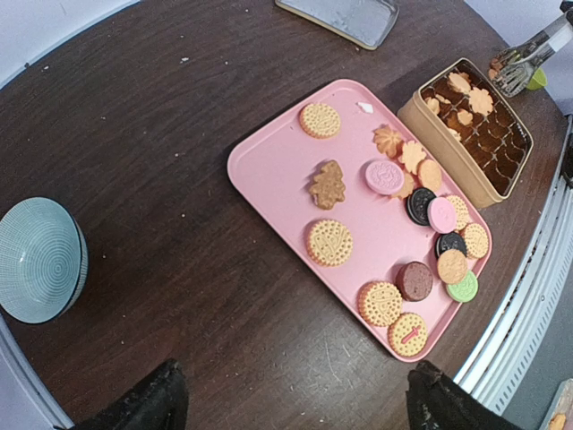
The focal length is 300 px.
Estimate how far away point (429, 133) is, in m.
0.345
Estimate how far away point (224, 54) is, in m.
0.347
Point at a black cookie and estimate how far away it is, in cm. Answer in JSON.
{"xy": [418, 201], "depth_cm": 33.5}
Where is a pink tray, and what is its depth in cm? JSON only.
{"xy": [273, 166], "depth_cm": 31.7}
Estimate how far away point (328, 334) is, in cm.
28.9
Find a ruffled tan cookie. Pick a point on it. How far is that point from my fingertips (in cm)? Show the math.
Where the fingertips would meet: at (297, 380), depth ≈ 9.3 cm
Ruffled tan cookie: at (389, 139), depth ≈ 35.0 cm
Forward = object depth - fingertip depth = 35.0 - 9.3 = 25.7 cm
Right of the fingertips ≈ 11.6 cm
Down from the fingertips ≈ -15.8 cm
Straight-line distance = √(forward² + right² + down²) = √(25.7² + 11.6² + (-15.8)²) = 32.3 cm
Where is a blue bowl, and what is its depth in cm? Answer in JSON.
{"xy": [42, 242], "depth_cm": 22.0}
